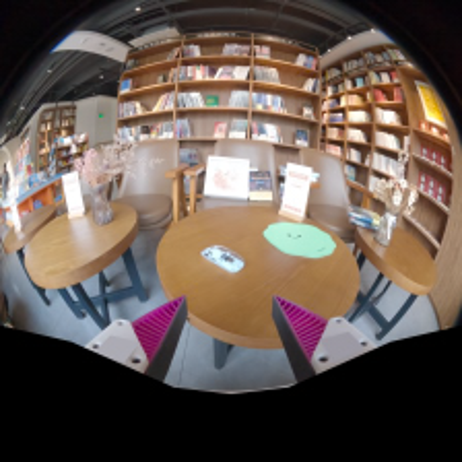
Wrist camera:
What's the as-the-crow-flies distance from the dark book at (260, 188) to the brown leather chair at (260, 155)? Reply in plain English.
As the crow flies, the dark book at (260, 188) to the brown leather chair at (260, 155) is 0.275 m.
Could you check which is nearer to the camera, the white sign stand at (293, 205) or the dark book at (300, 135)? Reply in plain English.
In the comparison between the white sign stand at (293, 205) and the dark book at (300, 135), the closer to the camera is the white sign stand.
